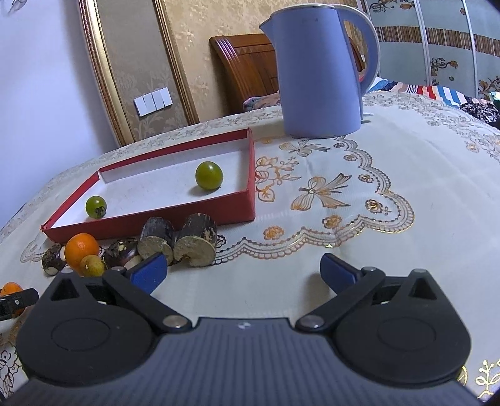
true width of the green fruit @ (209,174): 3 cm.
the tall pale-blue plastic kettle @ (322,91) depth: 32 cm.
